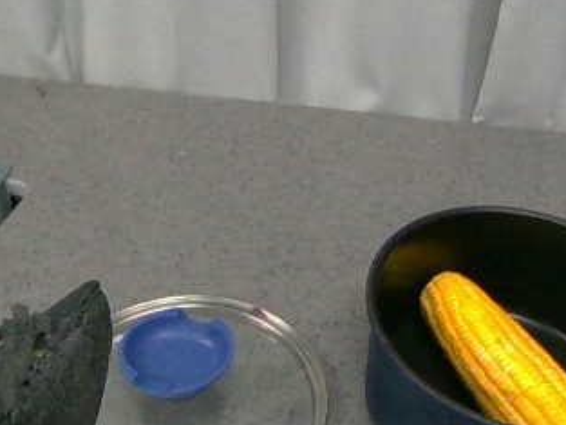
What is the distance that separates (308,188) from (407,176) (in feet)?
0.297

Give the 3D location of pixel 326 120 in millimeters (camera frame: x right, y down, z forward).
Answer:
(43, -91, 706)

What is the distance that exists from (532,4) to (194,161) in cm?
32.8

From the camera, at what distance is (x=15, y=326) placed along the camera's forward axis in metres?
0.088

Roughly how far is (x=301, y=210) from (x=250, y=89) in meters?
0.193

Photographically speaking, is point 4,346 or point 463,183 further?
point 463,183

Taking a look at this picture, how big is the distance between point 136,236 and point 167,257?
0.038 metres

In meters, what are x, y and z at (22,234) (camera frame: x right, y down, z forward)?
(-0.197, 0.016, 0.566)

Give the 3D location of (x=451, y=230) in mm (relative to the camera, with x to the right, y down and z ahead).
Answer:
(105, 11, 444)

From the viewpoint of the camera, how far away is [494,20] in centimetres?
64.6

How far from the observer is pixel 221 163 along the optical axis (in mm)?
642

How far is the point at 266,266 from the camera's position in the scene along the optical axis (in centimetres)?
53.3

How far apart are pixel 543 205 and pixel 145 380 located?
0.377 meters

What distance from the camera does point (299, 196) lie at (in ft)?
1.985

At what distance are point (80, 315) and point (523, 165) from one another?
613 mm

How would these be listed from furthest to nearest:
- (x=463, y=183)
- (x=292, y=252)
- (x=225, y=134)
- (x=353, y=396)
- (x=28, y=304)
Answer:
(x=225, y=134) → (x=463, y=183) → (x=292, y=252) → (x=28, y=304) → (x=353, y=396)

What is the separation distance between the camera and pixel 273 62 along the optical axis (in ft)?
2.320

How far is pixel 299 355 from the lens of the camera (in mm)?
462

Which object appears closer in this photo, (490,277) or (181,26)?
(490,277)

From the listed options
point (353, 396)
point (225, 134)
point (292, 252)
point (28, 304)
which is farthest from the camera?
point (225, 134)

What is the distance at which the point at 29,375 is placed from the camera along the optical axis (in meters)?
0.080

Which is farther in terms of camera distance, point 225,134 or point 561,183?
point 225,134

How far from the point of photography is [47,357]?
83 millimetres
